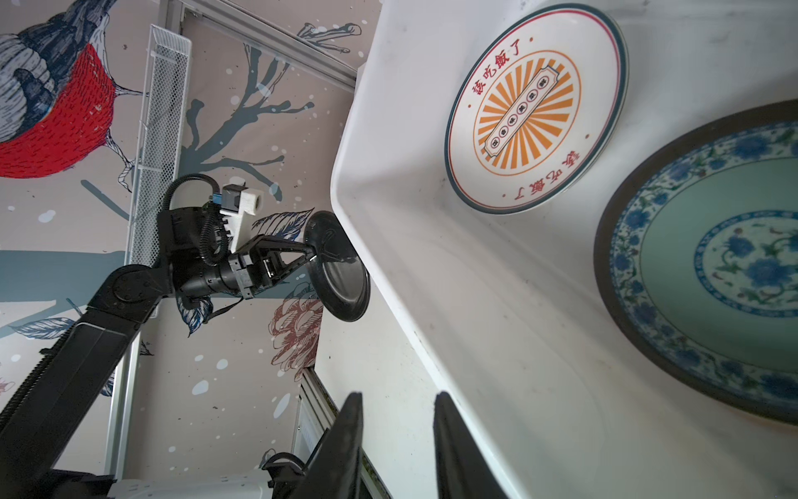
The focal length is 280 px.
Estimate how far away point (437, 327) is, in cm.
19.2
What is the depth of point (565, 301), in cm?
24.6
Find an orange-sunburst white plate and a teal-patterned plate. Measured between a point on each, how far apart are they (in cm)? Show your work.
Orange-sunburst white plate: pixel (538, 102), depth ≈ 26.5 cm
Teal-patterned plate: pixel (696, 255), depth ≈ 17.3 cm
Gap in the image plane ≈ 14.2 cm
Depth gap = 26.5 − 17.3 = 9.2 cm
Total distance = √(gap in the image plane² + depth gap²) = √(14.2² + 9.2²) = 16.9 cm
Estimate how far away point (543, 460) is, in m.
0.135
